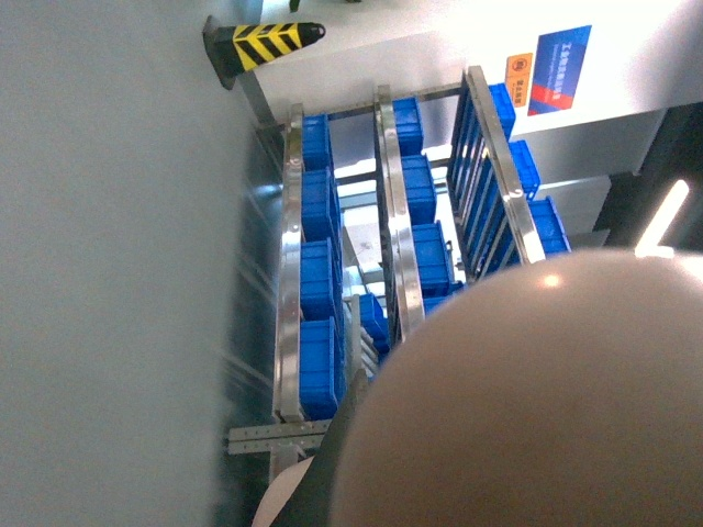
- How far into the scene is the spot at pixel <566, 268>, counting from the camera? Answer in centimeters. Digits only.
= 7.2
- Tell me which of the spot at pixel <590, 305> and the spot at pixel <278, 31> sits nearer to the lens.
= spot at pixel <590, 305>
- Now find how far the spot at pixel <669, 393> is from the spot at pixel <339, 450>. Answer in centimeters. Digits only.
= 5.7
